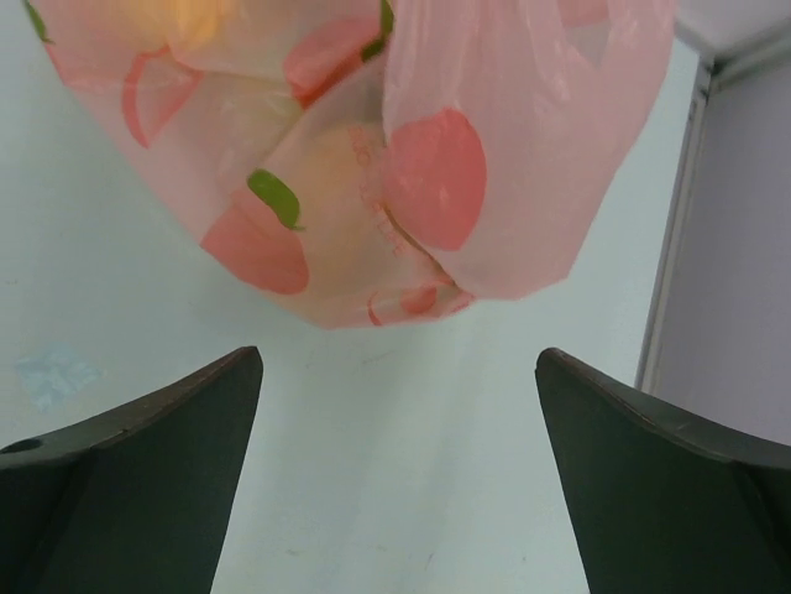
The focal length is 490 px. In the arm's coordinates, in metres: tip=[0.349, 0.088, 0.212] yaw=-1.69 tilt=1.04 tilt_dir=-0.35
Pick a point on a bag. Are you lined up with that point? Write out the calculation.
Bag: at (341, 157)
Where the gripper would land if it went straight down: (291, 345)
Error right in the picture ≈ 0.011 m
Error up in the picture ≈ 0.102 m
Picture right, in the arm's axes = (cos(yaw), sin(yaw)) = (cos(-1.69), sin(-1.69)) = (-0.119, -0.993)
Picture up, in the arm's axes = (-sin(yaw), cos(yaw)) = (0.993, -0.119)
Move = error right × picture right + error up × picture up = 0.011 × (-0.119, -0.993) + 0.102 × (0.993, -0.119) = (0.100, -0.023) m
Target = tip + move = (0.349, 0.088) + (0.100, -0.023) = (0.449, 0.065) m
Distance to move = √(0.100² + (-0.023)²) = 0.103 m
Lined up (within 0.02 m)? 0.103 ≥ 0.02, so no
